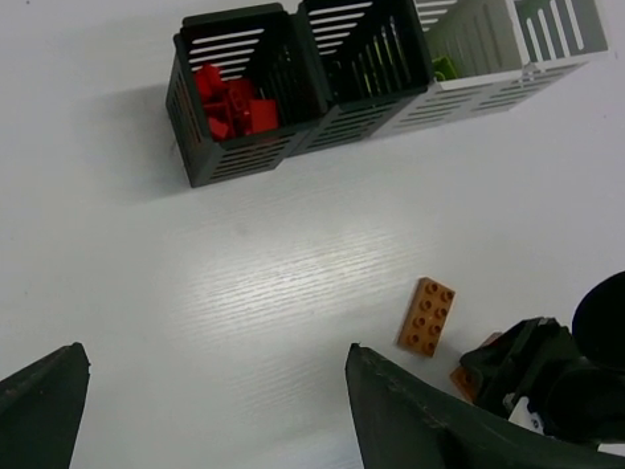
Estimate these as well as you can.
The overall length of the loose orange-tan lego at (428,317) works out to 0.065 m.
